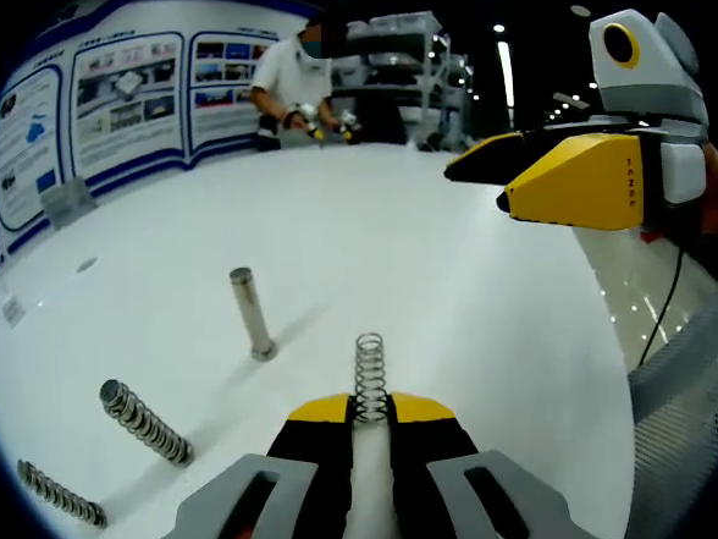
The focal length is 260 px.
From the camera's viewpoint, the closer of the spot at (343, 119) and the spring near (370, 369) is the spring near (370, 369).
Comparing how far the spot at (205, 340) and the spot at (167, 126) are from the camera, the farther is the spot at (167, 126).
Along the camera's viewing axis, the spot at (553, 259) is 26.7 cm out.
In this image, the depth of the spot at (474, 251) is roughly 27.2 cm.
